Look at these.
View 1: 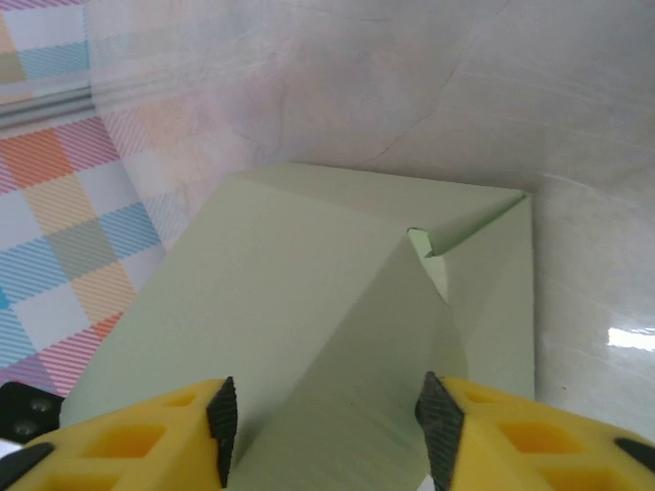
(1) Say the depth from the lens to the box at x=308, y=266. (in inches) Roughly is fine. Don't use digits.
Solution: Five inches.
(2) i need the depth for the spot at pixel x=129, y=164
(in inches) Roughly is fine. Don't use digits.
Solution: Twenty-six inches.
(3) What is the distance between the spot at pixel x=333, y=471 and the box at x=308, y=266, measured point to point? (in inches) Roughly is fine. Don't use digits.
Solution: Two inches.
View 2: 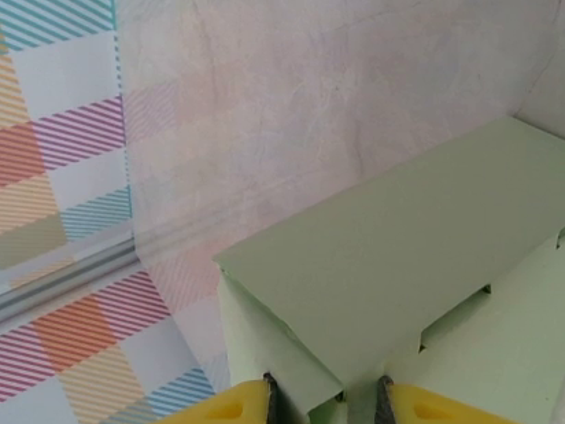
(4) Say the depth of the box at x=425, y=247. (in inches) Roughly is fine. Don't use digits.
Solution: Four inches.
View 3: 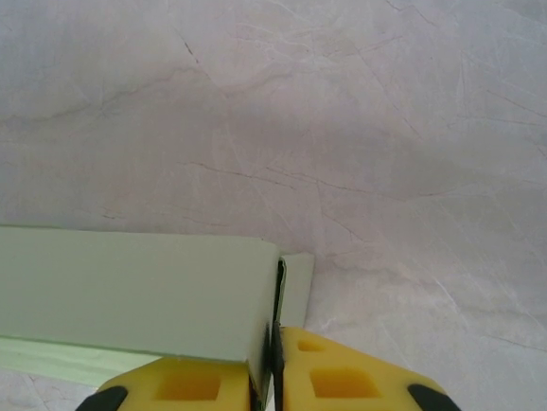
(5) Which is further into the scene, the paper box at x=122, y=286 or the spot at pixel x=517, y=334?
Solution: The spot at pixel x=517, y=334.
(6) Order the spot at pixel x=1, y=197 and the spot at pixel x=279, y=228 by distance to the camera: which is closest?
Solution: The spot at pixel x=279, y=228.
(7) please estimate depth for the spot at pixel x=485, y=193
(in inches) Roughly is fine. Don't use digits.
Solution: Seven inches.
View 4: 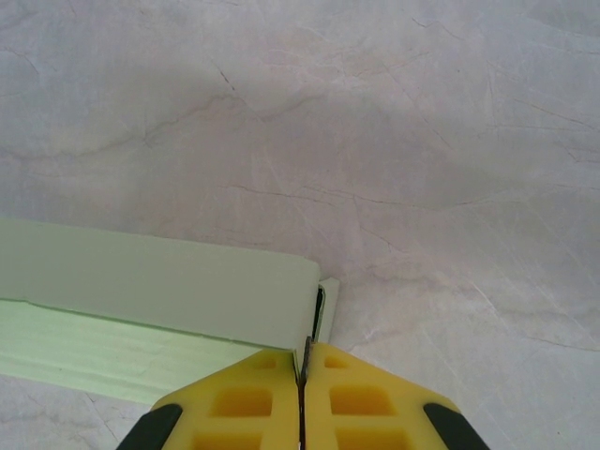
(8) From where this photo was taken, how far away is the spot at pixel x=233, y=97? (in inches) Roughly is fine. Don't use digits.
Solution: Nine inches.
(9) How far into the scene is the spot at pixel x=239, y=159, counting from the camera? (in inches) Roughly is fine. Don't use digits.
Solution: Nine inches.
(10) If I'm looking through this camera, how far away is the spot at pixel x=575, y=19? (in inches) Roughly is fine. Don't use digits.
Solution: Seven inches.
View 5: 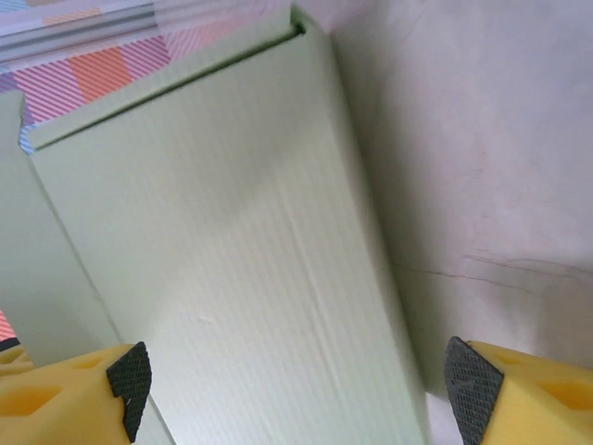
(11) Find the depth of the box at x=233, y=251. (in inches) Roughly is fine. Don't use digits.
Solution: Five inches.
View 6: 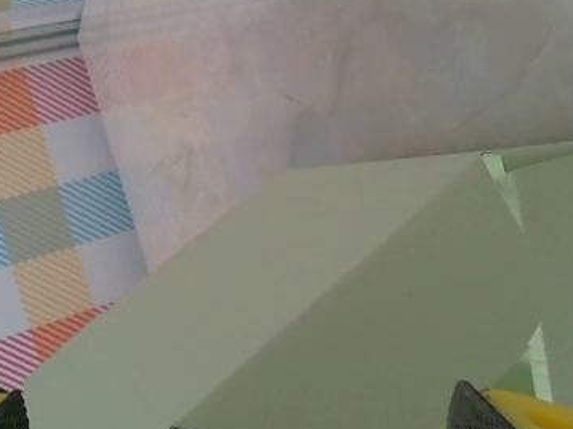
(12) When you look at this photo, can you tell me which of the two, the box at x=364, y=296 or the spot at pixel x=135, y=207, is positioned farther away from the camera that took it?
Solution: The spot at pixel x=135, y=207.
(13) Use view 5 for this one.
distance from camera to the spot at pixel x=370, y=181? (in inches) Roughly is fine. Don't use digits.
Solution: Five inches.
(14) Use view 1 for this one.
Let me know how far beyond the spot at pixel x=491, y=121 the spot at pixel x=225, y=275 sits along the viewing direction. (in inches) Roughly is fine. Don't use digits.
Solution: One inch.
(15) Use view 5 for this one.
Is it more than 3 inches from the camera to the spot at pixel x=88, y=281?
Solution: Yes.
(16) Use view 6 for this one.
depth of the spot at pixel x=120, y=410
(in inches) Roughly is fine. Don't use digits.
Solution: Six inches.
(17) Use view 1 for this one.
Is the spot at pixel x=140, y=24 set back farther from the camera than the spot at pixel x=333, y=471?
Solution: Yes.
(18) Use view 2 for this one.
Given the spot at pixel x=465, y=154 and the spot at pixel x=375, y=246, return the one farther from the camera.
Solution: The spot at pixel x=465, y=154.
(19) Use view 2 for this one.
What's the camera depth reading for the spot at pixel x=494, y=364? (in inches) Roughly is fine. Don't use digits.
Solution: Five inches.
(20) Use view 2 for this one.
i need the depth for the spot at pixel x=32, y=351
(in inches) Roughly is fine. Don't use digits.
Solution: Thirty inches.
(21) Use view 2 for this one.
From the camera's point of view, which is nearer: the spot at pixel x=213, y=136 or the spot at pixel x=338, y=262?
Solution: The spot at pixel x=338, y=262.
